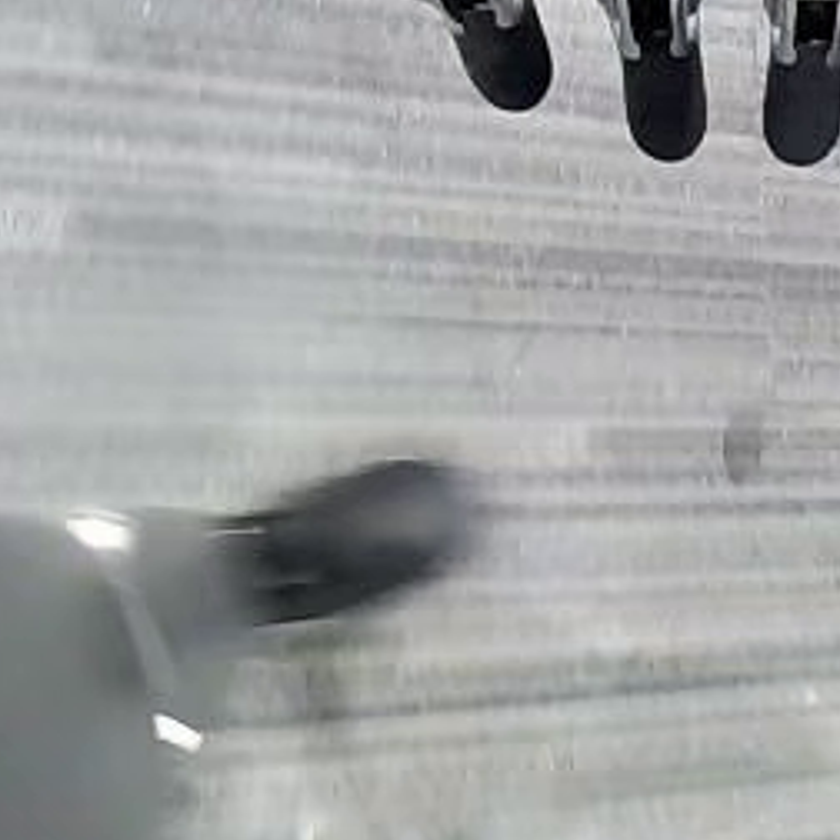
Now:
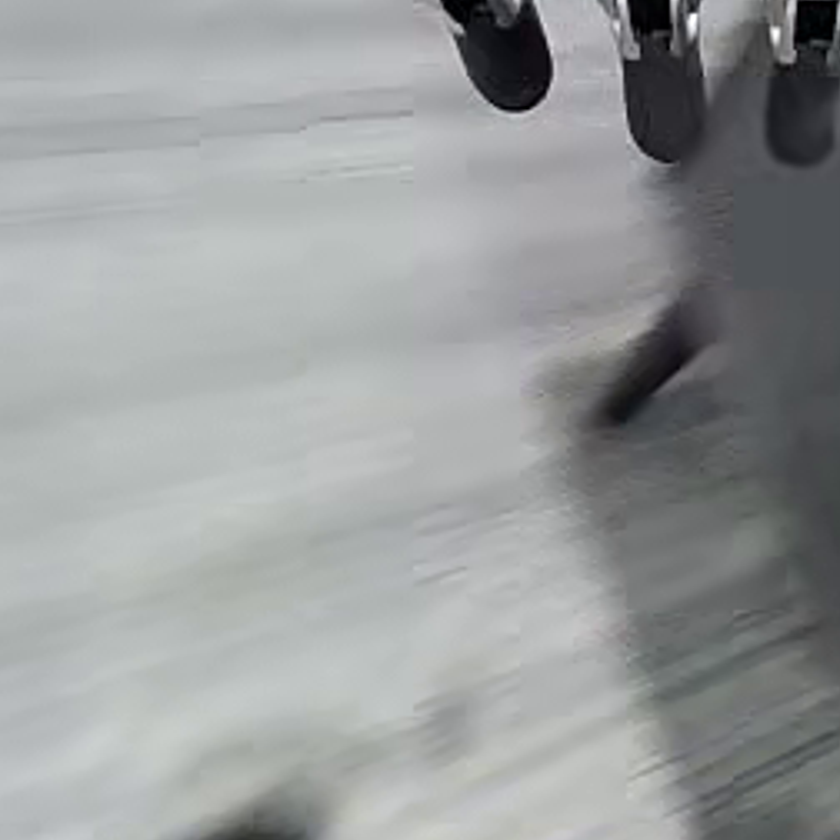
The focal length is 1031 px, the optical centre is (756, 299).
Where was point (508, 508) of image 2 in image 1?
[815, 299]
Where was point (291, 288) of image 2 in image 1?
hidden
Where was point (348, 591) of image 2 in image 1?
[683, 319]
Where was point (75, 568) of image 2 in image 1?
[486, 227]
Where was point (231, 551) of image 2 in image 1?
[602, 255]
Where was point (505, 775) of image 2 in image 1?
[772, 515]
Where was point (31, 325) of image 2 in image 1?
hidden
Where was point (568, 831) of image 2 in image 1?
[812, 582]
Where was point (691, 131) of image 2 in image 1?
on the gripper
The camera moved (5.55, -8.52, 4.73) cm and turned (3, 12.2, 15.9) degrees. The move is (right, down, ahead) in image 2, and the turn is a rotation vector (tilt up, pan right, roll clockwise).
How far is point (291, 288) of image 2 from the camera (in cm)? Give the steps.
Same point in image 1: hidden, so can't triangulate
Depth ≈ 62.1 cm
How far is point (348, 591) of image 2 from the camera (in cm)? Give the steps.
Same point in image 1: (683, 319)
Lens distortion: small
Corrected for the turn = (683, 319) rotated by (-3, -12.2, -15.9) degrees = (474, 426)
Parallax in y = 426 − 591 = -165 px
Pixels from centre = 426 − 299 = 127 px
Depth = (focal length × move down − pixels from centre × move ahead) ÷ parallax = (1031 × (-8.52) − 127 × 4.73) ÷ (-165) = (-8784.12 − 600.71) ÷ (-165) = -9384.83 ÷ (-165) = 56.9 cm
